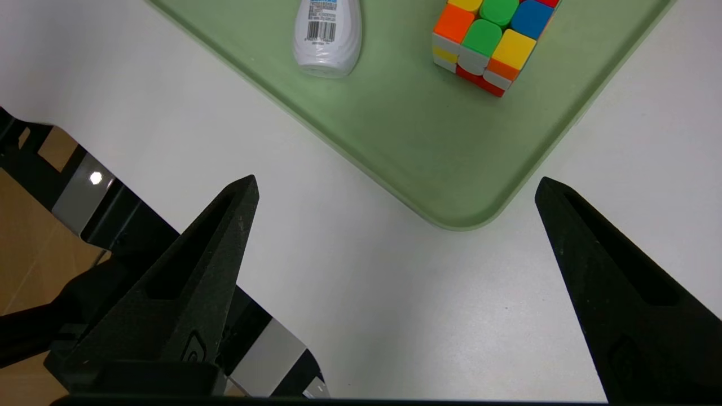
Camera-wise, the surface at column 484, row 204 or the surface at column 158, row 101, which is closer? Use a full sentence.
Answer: Depth-wise, of the surface at column 484, row 204 and the surface at column 158, row 101, the nearer is the surface at column 484, row 204.
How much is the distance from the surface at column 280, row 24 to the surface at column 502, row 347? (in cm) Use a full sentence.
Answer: In the real scene, the surface at column 280, row 24 and the surface at column 502, row 347 are separated by 29.8 cm, point to point.
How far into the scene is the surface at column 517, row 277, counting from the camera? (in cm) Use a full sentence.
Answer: The z-distance from the camera to the surface at column 517, row 277 is 26.0 cm.
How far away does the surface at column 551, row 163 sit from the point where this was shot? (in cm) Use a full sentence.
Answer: The surface at column 551, row 163 sits 25.3 cm from the camera.
